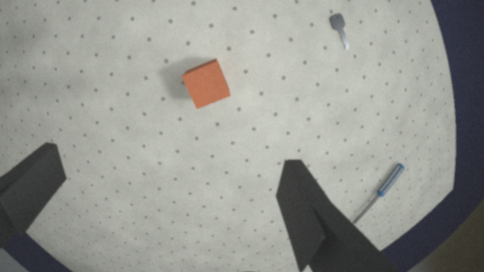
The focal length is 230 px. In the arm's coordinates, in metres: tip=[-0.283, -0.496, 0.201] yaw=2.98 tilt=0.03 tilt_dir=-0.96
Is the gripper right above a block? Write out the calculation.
Block: pixel (206, 84)
Where the gripper would land: (195, 86)
Offset right in the picture ≈ 0.012 m
Offset up in the picture ≈ 0.004 m
Picture right, in the arm's axes = (cos(yaw), sin(yaw)) = (cos(2.98), sin(2.98)) = (-0.987, 0.161)
Picture up, in the arm's axes = (-sin(yaw), cos(yaw)) = (-0.161, -0.987)
Move = offset right × picture right + offset up × picture up = 0.012 × (-0.987, 0.161) + 0.004 × (-0.161, -0.987) = (-0.012, -0.002) m
Goal = tip + move = (-0.283, -0.496) + (-0.012, -0.002) = (-0.295, -0.498) m
Distance to move = √((-0.012)² + (-0.002)²) = 0.012 m
Lined up (within 0.02 m)? 0.012 < 0.02, so yes
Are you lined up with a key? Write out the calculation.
Key: pixel (338, 27)
Where the gripper would land: (195, 86)
Offset right in the picture ≈ 0.180 m
Offset up in the picture ≈ 0.085 m
Picture right, in the arm's axes = (cos(yaw), sin(yaw)) = (cos(2.98), sin(2.98)) = (-0.987, 0.161)
Picture up, in the arm's axes = (-sin(yaw), cos(yaw)) = (-0.161, -0.987)
Move = offset right × picture right + offset up × picture up = 0.180 × (-0.987, 0.161) + 0.085 × (-0.161, -0.987) = (-0.191, -0.055) m
Goal = tip + move = (-0.283, -0.496) + (-0.191, -0.055) = (-0.474, -0.551) m
Distance to move = √((-0.191)² + (-0.055)²) = 0.199 m
Lined up (within 0.02 m)? 0.199 ≥ 0.02, so no
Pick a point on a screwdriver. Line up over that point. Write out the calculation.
Screwdriver: pixel (383, 188)
Where the gripper would land: (195, 86)
Offset right in the picture ≈ 0.350 m
Offset up in the picture ≈ -0.173 m
Picture right, in the arm's axes = (cos(yaw), sin(yaw)) = (cos(2.98), sin(2.98)) = (-0.987, 0.161)
Picture up, in the arm's axes = (-sin(yaw), cos(yaw)) = (-0.161, -0.987)
Move = offset right × picture right + offset up × picture up = 0.350 × (-0.987, 0.161) + (-0.173) × (-0.161, -0.987) = (-0.318, 0.227) m
Goal = tip + move = (-0.283, -0.496) + (-0.318, 0.227) = (-0.601, -0.269) m
Distance to move = √((-0.318)² + 0.227²) = 0.391 m
Lined up already (within 0.02 m)? 0.391 ≥ 0.02, so no
